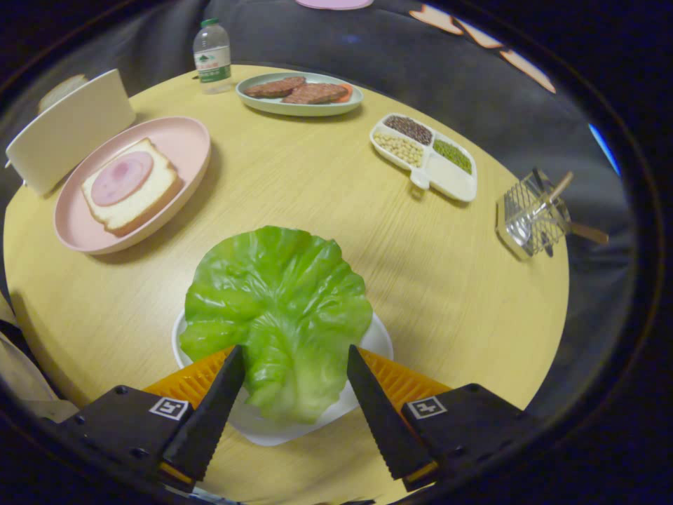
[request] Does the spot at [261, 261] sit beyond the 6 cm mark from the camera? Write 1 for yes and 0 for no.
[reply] 1
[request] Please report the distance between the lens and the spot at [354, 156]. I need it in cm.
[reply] About 25 cm.
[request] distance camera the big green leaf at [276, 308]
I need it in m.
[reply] About 0.13 m.
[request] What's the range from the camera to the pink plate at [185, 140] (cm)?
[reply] About 19 cm.
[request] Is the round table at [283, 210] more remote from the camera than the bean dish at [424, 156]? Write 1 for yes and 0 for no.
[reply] 0
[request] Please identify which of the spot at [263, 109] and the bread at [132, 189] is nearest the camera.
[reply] The bread at [132, 189].
